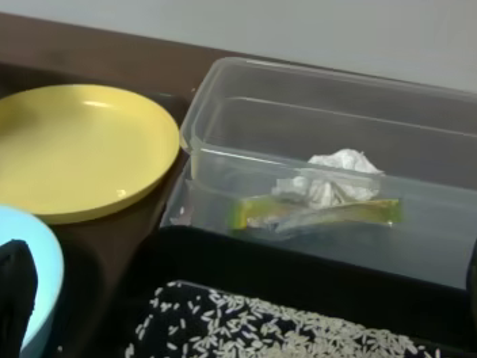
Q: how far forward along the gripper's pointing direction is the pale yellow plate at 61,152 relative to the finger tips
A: 10.2 in forward.
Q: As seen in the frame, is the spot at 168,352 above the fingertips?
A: No.
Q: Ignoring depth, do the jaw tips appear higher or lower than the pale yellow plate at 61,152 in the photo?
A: In the photo, the jaw tips appear lower than the pale yellow plate at 61,152.
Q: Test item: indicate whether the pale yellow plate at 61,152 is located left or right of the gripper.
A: Hmm, left.
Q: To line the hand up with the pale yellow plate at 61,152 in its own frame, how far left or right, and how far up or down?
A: Shift 6.2 in left and 4.5 in down.
